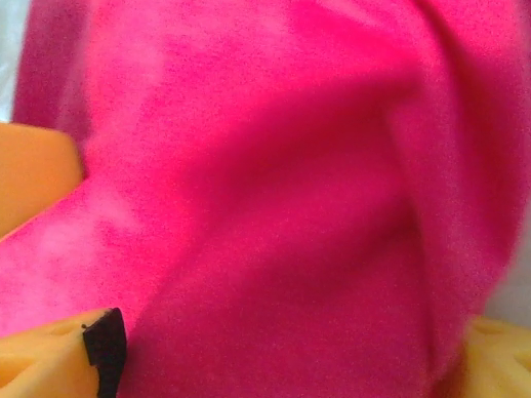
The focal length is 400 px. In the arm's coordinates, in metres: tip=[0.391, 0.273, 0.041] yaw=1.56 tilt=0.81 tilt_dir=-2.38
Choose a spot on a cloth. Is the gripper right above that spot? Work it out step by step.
Cloth: at (314, 115)
Where the gripper would land: (274, 329)
Gap right in the image: about 0.009 m
Gap up in the image: about 0.049 m
Image right, in the arm's axes = (cos(yaw), sin(yaw)) = (cos(1.56), sin(1.56)) = (0.011, 1.000)
Image up, in the arm's axes = (-sin(yaw), cos(yaw)) = (-1.000, 0.011)
Move = gap right * image right + gap up * image up = 0.009 * (0.011, 1.000) + 0.049 * (-1.000, 0.011) = (-0.049, 0.010) m
New position = tip + move = (0.391, 0.273) + (-0.049, 0.010) = (0.342, 0.283) m
Length of the move = sqrt((-0.049)^2 + 0.010^2) = 0.050 m
Lined up (within 0.02 m)? 0.050 >= 0.02, so no
